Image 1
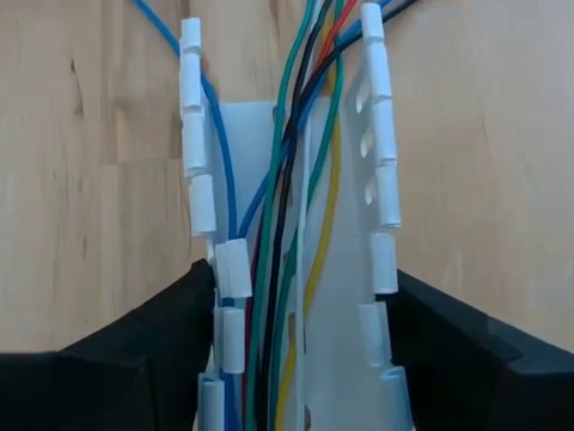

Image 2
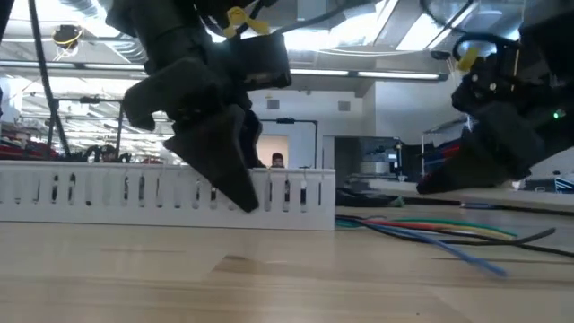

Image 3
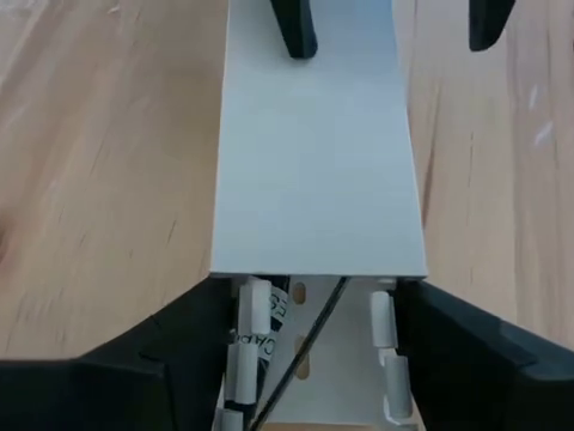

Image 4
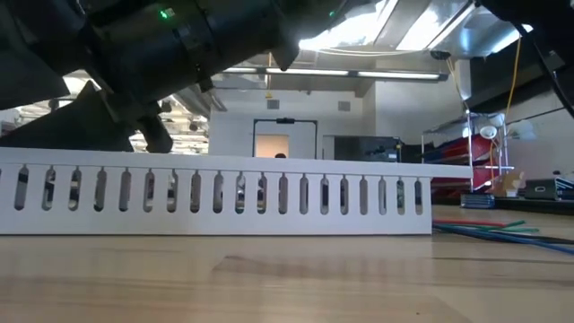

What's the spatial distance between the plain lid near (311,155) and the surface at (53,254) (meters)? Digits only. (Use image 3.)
0.099
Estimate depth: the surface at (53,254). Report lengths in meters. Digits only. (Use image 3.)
0.133
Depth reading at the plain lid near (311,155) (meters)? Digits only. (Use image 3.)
0.102
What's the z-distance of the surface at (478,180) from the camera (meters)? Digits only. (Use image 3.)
0.159
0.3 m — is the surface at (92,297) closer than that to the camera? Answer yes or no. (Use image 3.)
Yes.
